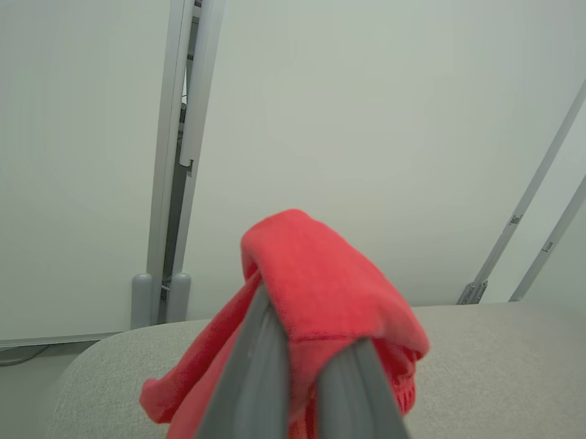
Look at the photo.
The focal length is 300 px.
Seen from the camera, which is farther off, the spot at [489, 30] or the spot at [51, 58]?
spot at [489, 30]
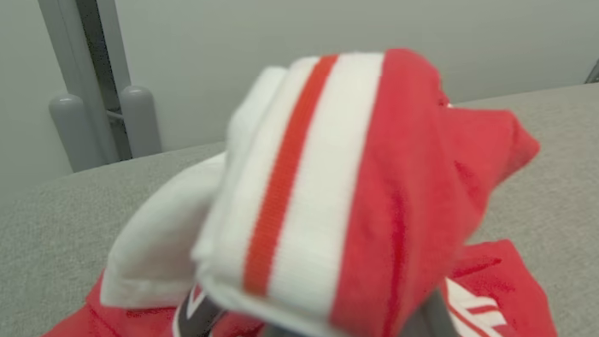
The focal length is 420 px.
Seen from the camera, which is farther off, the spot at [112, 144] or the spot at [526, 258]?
spot at [112, 144]
